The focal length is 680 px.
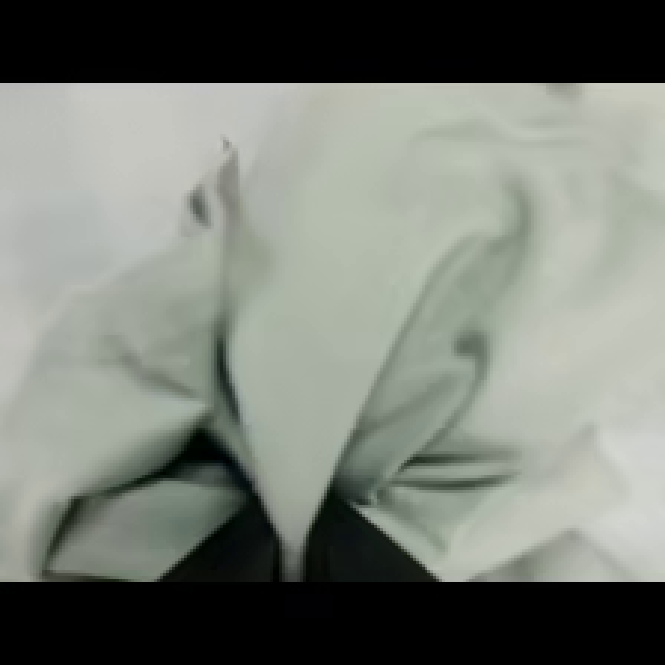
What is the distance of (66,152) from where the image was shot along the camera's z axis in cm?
30.4

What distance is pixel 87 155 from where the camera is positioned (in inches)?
11.95
